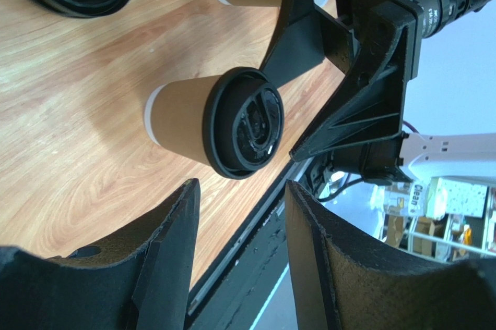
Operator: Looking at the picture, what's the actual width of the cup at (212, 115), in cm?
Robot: 8 cm.
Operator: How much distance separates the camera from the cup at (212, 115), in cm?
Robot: 24 cm.
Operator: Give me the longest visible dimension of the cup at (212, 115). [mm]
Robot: 118 mm.
